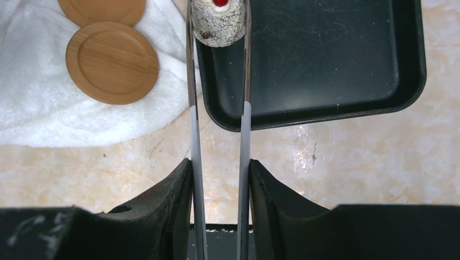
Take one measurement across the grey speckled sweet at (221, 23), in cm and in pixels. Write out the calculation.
Actual size ≈ 4.4 cm
Opposite edges: (193, 23), (243, 23)
Size in pixels = 243 − 193 = 50 px
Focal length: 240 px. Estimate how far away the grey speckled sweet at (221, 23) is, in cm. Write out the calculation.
Distance = focal length × actual size ÷ size in pixels = 240 × 4.4 ÷ 50 = 21.1 cm
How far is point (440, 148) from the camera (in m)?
0.27
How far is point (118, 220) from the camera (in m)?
0.04
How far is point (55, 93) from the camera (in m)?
0.23
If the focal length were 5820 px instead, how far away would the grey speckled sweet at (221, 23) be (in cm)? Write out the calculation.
Distance = focal length × actual size ÷ size in pixels = 5820 × 4.4 ÷ 50 = 512.2 cm
